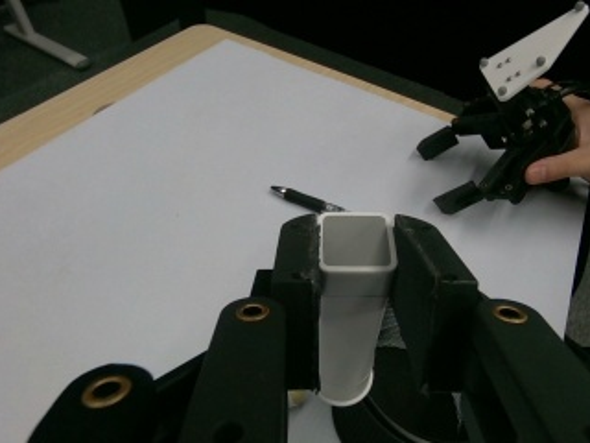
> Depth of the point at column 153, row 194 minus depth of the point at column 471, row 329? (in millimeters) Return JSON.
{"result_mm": 312}
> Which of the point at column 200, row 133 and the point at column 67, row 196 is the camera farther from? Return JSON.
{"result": "point at column 200, row 133"}
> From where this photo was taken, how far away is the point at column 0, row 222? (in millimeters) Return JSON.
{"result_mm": 358}
